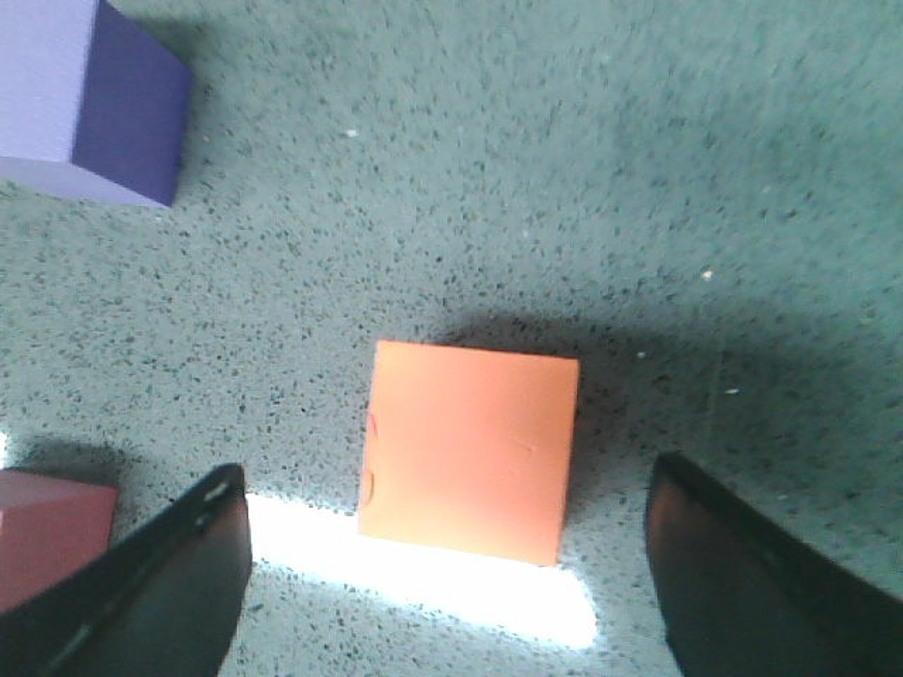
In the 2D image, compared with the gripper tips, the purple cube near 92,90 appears higher.
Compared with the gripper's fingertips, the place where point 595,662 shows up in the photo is lower.
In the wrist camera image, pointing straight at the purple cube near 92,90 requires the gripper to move up.
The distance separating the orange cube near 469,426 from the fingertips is 9 centimetres.
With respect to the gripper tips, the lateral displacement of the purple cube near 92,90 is 13 centimetres to the left.
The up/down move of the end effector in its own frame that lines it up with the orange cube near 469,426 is 3 centimetres down.
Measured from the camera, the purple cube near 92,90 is 24 centimetres away.
